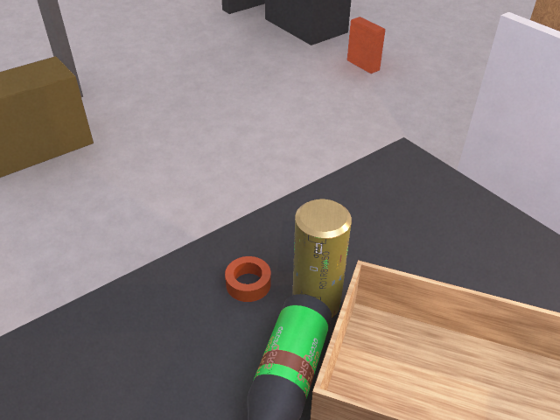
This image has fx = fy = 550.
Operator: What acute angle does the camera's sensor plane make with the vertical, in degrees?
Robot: 42
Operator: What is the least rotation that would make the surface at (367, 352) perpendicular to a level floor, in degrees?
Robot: 90
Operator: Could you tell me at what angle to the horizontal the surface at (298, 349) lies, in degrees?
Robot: 19
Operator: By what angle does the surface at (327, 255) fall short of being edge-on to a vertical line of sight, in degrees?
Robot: 0
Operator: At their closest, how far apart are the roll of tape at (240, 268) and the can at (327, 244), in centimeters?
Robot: 2.9
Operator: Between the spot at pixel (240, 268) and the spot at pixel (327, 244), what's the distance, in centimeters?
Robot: 15.5
